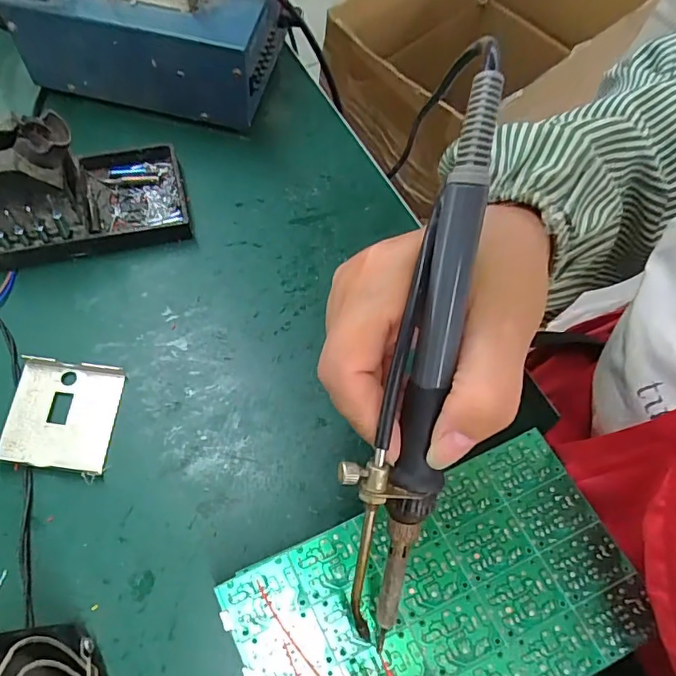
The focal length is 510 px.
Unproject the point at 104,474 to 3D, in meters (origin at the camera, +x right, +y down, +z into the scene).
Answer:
(-0.141, 0.082, 0.285)

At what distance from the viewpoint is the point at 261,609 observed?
21.5 cm

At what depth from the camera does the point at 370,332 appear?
178 millimetres

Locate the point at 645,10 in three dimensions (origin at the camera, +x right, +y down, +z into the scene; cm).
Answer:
(41.7, -44.7, 83.8)

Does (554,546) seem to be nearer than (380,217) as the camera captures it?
Yes

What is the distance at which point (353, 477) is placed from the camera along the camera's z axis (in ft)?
0.586

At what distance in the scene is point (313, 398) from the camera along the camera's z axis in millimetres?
325

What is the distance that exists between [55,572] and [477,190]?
10.99 inches

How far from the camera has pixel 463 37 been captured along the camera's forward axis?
1.129 m

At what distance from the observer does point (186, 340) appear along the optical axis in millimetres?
334

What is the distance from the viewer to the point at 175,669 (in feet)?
0.801

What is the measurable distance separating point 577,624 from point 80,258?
36.6 cm

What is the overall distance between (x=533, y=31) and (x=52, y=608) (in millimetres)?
1366

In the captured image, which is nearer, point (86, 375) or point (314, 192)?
point (86, 375)

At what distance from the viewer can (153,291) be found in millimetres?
348

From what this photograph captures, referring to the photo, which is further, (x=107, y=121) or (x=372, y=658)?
(x=107, y=121)

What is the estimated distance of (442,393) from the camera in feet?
0.599

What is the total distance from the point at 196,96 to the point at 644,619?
42.8 cm

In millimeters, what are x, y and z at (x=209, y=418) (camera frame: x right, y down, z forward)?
(-82, 51, 310)

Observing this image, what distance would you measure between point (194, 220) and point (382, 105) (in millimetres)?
518

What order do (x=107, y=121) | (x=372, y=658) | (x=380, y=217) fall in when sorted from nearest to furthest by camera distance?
(x=372, y=658) < (x=380, y=217) < (x=107, y=121)

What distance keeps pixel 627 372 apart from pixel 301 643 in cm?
19.2

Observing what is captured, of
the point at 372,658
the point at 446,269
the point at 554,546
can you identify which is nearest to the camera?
the point at 446,269
